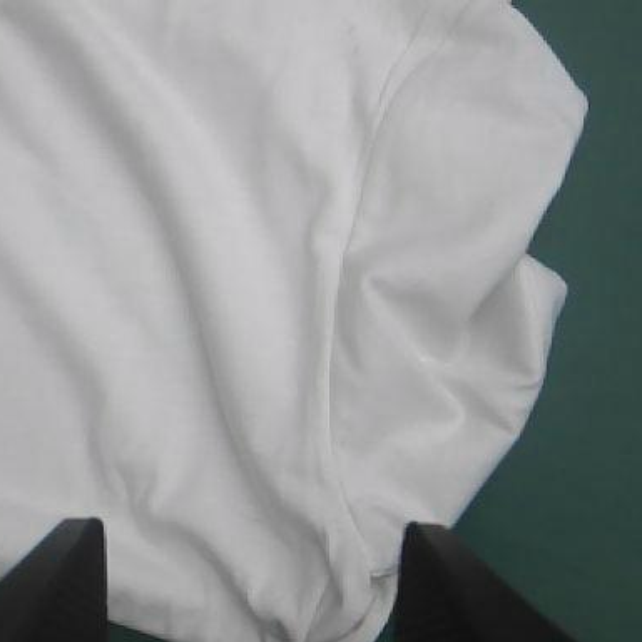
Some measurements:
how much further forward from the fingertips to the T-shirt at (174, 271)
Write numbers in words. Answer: two hundred eighteen millimetres
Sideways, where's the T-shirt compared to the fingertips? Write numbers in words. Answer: left twenty-nine millimetres
